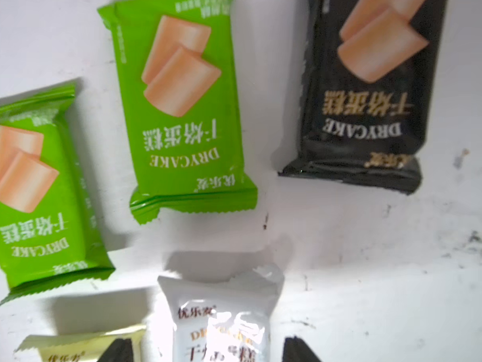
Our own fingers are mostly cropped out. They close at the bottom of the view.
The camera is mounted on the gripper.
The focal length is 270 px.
(1) Do you know how far the fingertips are from the pale yellow packet near <70, 353>?
Solution: 6.7 cm.
(2) How far ahead of the fingertips, along the approach axis, is the black packet near <369, 71>?
Solution: 4.0 cm.
(3) Compute the x-y correction (end-effector frame, no approach) needed to point the gripper at the black packet near <369, 71>.
Solution: Right 5.7 cm, up 8.3 cm.
(4) What forward distance along the gripper's pointing direction separates the fingertips from the white packet near <221, 313>?
Solution: 1.8 cm.
(5) What's the horizontal offset of the white packet near <221, 313> from the tool tip in this view?
Solution: Right 0.7 cm.
